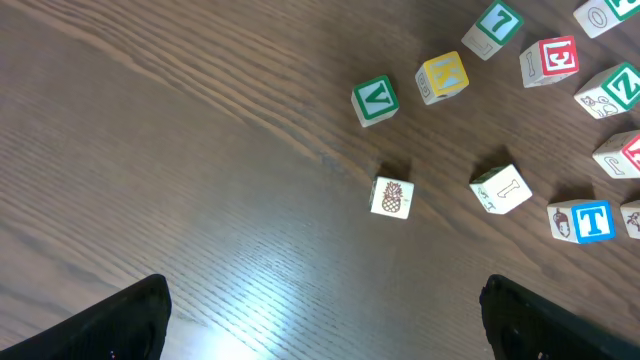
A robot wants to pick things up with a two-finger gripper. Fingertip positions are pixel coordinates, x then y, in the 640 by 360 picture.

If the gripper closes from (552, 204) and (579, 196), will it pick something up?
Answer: No

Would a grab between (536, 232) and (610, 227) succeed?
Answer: Yes

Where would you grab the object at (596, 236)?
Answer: [[569, 189], [572, 249]]

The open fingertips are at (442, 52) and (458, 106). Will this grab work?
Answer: Yes

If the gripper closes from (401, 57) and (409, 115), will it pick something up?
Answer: No

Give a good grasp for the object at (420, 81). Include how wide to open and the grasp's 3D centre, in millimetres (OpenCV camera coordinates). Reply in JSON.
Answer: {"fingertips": [[417, 46], [450, 123]], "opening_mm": 75, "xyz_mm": [98, -85, 286]}

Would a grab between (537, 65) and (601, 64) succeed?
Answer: No

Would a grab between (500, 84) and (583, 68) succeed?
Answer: Yes

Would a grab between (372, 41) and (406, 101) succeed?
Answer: No

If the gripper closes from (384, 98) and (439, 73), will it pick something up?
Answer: No

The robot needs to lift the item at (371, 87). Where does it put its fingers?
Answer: [[344, 117], [399, 93]]

